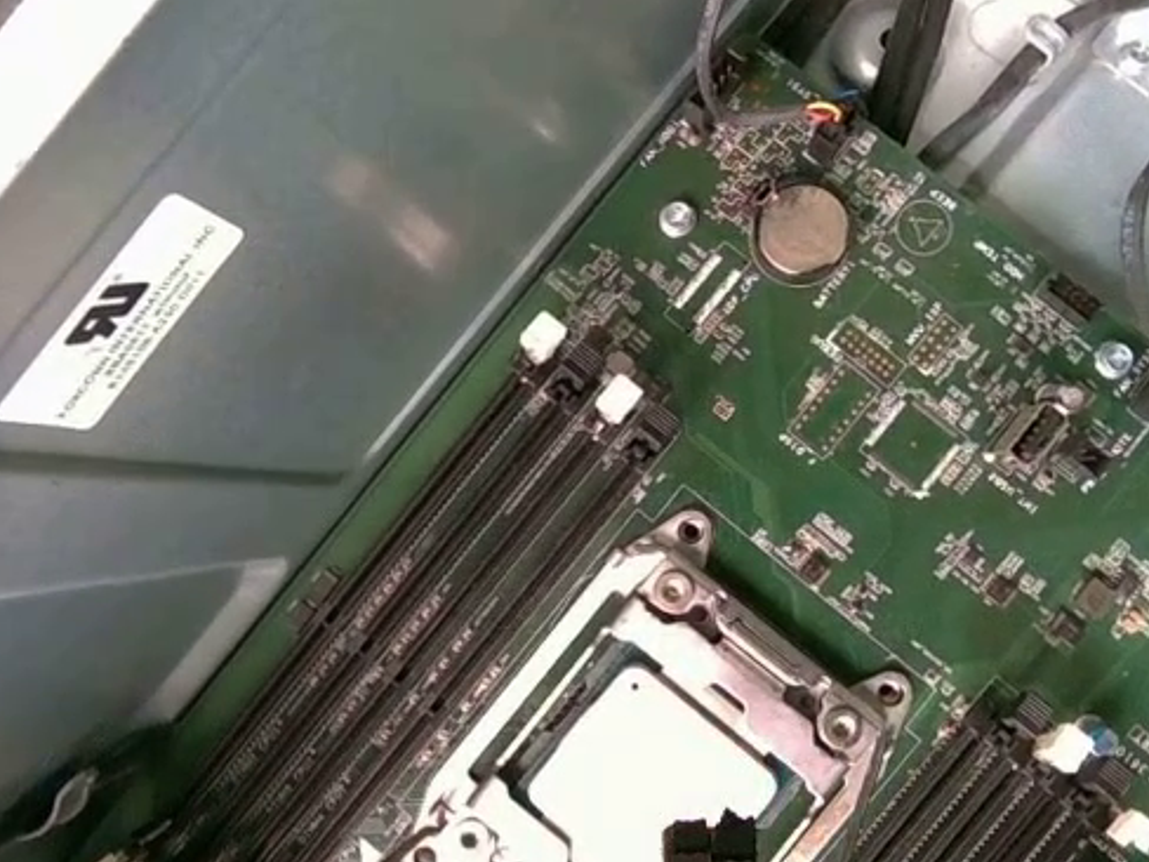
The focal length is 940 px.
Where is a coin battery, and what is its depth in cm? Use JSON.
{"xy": [801, 231], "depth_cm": 20.1}
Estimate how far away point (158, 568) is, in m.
0.155
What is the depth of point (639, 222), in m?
0.209
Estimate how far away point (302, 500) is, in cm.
18.8
